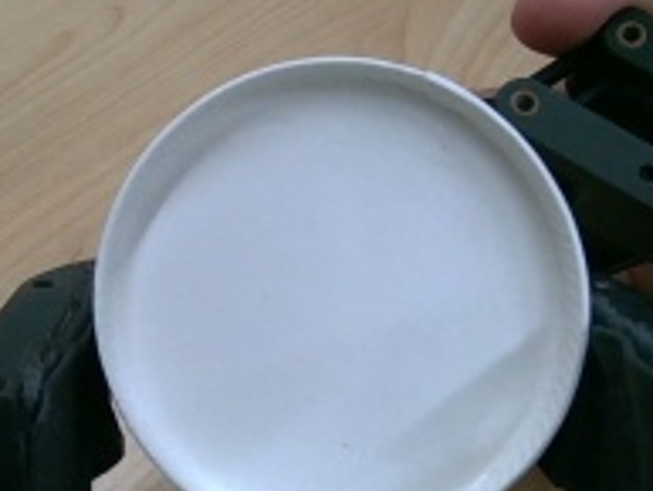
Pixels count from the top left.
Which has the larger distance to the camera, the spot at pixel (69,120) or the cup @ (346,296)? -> My answer is the spot at pixel (69,120).
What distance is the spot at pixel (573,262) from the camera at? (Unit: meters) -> 0.085 m, roughly.
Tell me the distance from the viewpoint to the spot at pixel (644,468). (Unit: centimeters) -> Its depth is about 7.7 cm.
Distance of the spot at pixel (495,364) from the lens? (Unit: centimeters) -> It's 8.5 cm away.
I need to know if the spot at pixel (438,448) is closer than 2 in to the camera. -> No.
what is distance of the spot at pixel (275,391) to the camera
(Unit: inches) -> Roughly 3.3 in from the viewpoint.
